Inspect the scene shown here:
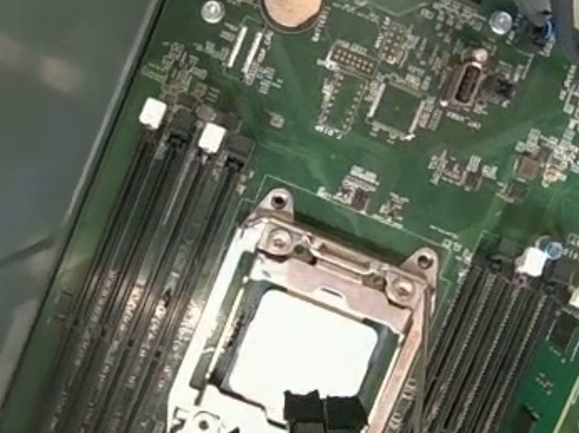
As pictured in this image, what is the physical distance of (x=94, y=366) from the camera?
0.240 m

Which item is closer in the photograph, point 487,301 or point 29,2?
point 29,2

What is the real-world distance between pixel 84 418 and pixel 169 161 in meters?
0.099

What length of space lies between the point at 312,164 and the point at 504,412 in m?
0.114

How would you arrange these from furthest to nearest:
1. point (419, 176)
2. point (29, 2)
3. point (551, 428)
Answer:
1. point (419, 176)
2. point (551, 428)
3. point (29, 2)

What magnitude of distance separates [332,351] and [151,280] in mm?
69

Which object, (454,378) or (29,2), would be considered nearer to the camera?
(29,2)

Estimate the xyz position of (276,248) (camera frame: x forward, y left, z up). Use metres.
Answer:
(0.232, 0.004, -0.011)

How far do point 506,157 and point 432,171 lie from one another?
0.027m

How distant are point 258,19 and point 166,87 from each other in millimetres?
41

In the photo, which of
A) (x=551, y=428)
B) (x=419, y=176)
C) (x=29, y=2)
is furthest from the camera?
(x=419, y=176)

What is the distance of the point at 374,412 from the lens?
0.804 feet

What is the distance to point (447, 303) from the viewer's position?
244 millimetres

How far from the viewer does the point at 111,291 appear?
237 mm

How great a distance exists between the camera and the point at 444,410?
24.6 centimetres

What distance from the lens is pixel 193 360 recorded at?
24.2 centimetres

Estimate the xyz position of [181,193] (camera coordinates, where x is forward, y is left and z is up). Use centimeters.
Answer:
(23.3, 3.8, 0.8)

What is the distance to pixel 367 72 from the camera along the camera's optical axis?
233 millimetres

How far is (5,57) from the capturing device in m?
0.129

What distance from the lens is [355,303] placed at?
0.773 feet

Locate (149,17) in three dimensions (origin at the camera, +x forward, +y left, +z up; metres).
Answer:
(0.222, 0.048, 0.068)

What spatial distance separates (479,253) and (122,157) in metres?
0.132
